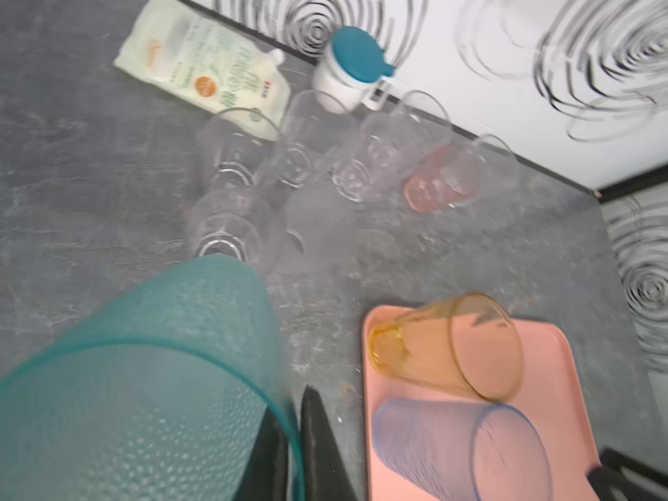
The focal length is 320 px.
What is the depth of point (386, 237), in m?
0.451
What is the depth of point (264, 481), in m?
0.061
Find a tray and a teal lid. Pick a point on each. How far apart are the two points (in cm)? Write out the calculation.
Tray: pixel (548, 399), depth ~ 46.1 cm
Teal lid: pixel (356, 50), depth ~ 43.1 cm
Difference across the image ~ 54.3 cm
Depth difference = 46.1 - 43.1 = 3.0 cm
Distance = sqrt(difference across the image**2 + depth difference**2) = sqrt(54.3**2 + 3.0**2) = 54.4 cm
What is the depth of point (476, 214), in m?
0.541
